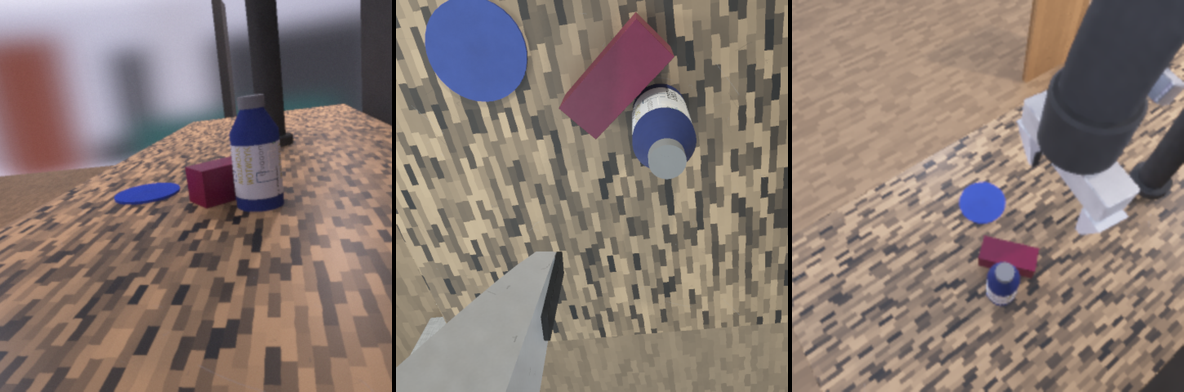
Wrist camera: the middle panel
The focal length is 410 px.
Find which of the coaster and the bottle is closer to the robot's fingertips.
The bottle
